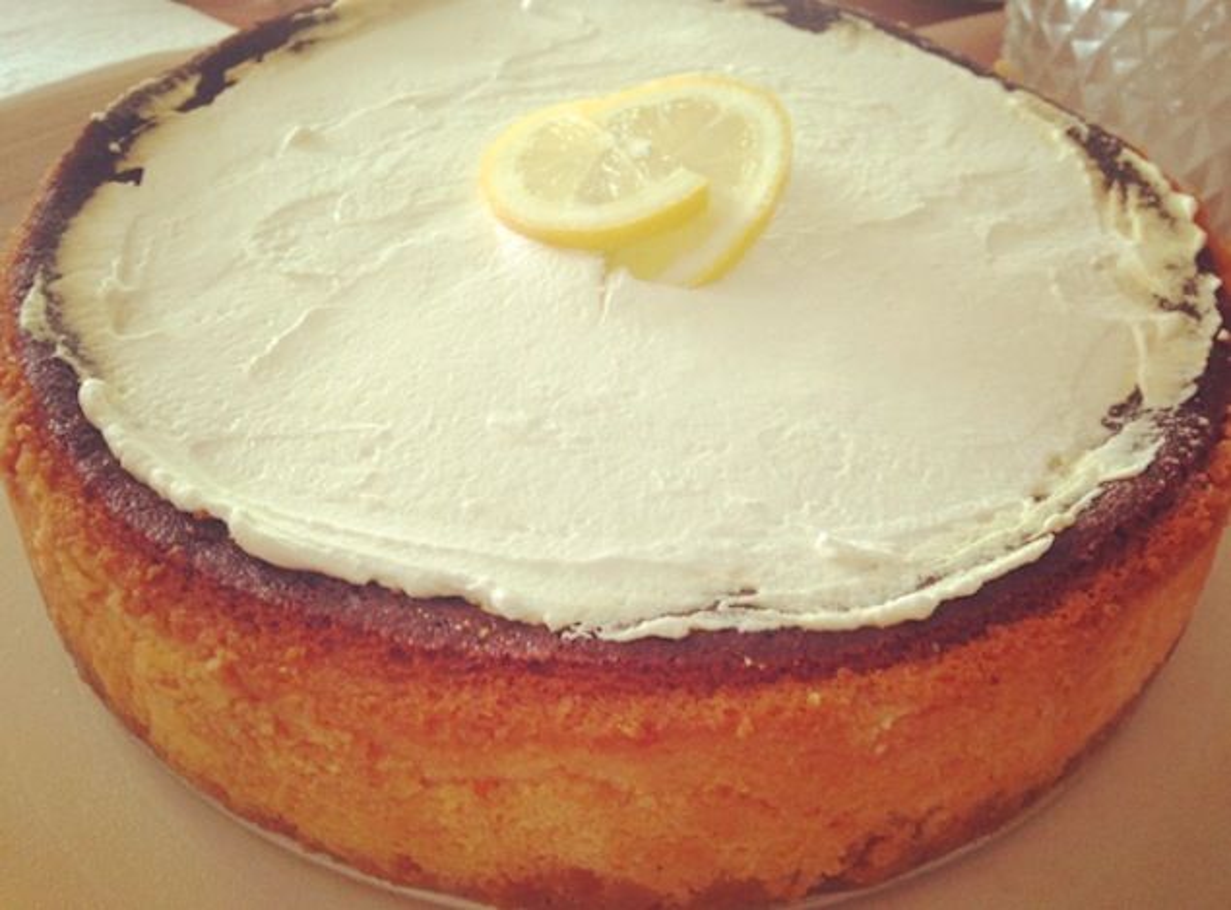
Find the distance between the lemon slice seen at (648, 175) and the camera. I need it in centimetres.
44.0
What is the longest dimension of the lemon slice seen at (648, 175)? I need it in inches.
2.4
